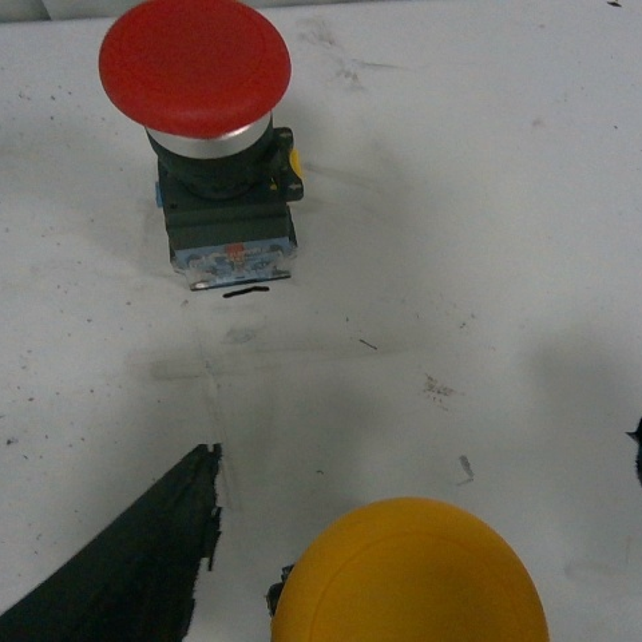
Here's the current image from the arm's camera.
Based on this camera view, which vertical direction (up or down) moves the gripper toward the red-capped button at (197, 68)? up
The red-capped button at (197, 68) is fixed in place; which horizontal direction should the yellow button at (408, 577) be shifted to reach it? left
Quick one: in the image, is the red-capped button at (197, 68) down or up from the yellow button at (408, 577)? up
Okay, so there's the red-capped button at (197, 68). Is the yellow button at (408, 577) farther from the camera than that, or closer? closer
